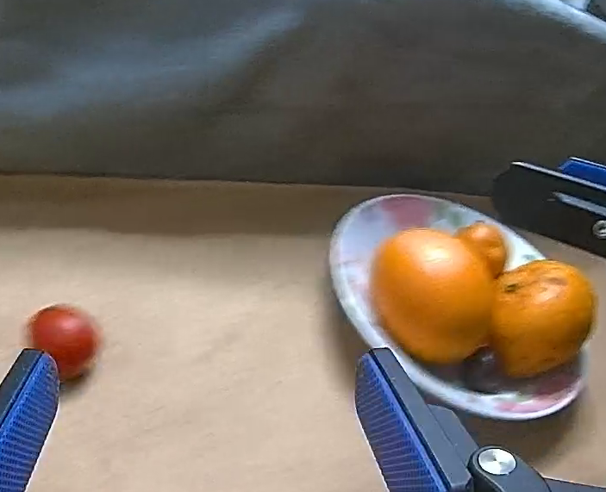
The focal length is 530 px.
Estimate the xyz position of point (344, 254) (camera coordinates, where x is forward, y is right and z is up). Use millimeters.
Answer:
(302, 24, -5)

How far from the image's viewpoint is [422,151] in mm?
373

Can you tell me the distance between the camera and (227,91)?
28.0 centimetres

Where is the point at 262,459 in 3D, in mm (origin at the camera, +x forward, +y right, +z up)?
(220, -15, -94)

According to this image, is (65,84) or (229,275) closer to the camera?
(65,84)

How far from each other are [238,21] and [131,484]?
0.23 meters

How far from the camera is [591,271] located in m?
0.43

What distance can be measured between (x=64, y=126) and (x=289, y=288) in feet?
0.51

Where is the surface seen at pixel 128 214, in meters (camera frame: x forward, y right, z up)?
(0.303, -0.103, 0.019)

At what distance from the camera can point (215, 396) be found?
0.777 ft

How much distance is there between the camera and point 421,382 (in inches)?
9.69

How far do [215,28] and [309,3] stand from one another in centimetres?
5.4

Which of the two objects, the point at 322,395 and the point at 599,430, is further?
the point at 599,430

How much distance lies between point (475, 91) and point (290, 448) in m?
0.27

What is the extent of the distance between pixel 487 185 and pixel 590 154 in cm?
12.7

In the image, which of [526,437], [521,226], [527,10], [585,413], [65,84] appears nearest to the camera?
[521,226]

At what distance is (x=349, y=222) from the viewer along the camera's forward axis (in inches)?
12.64

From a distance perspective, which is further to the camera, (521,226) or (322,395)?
(322,395)

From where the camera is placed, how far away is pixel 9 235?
263 millimetres

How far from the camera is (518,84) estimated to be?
1.198ft

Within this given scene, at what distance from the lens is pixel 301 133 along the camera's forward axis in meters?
0.32

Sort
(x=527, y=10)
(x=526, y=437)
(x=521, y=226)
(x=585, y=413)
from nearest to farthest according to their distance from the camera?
1. (x=521, y=226)
2. (x=526, y=437)
3. (x=585, y=413)
4. (x=527, y=10)

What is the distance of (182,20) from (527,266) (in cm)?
23.8
